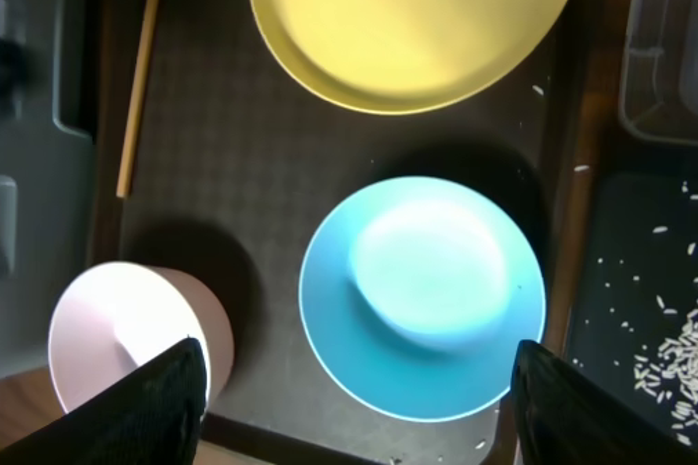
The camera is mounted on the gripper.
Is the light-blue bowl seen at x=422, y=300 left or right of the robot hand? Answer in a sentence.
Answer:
To center on the light-blue bowl seen at x=422, y=300, the arm must translate right.
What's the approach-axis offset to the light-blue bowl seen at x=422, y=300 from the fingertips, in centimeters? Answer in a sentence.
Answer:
The forward distance from the fingertips along the tool axis to the light-blue bowl seen at x=422, y=300 is 14.6 centimeters.
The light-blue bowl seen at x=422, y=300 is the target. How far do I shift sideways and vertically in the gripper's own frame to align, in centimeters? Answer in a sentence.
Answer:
To center the light-blue bowl seen at x=422, y=300 on the tool axis, the gripper moves 4.0 centimeters to the right and 8.3 centimeters down.
